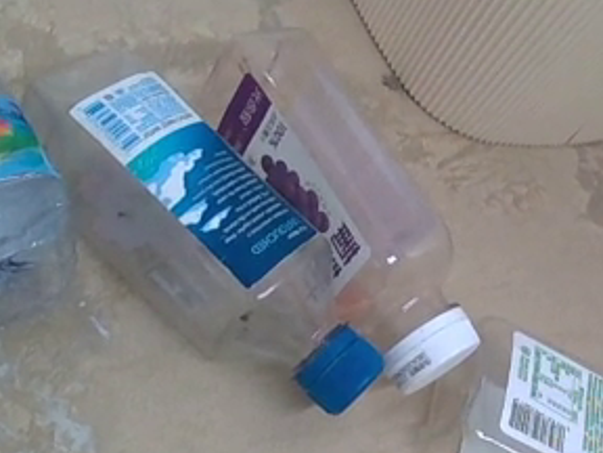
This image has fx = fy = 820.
Q: From the middle of the image, which direction, right or left, should a sideways sweep go so that it reaches the border having never met the white cap @ x=444, y=342?
1. left
2. right
A: 1
Q: To push the white cap @ x=444, y=342 away from the colourful label @ x=139, y=118, should I put my hand on the right or left side of the white cap @ x=444, y=342, as seen from the camera?
1. left
2. right
A: 1
Q: Rotating the image by a full turn, which half holds the colourful label @ x=139, y=118, right or left?
1. right
2. left
A: 2
